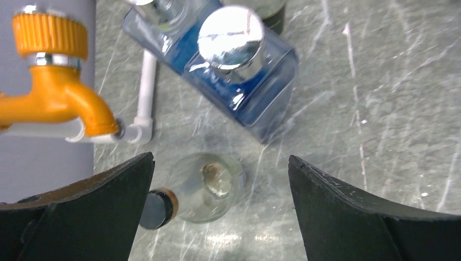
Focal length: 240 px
| distance from fingertips to the blue bottle near 239,81 | 0.05m |
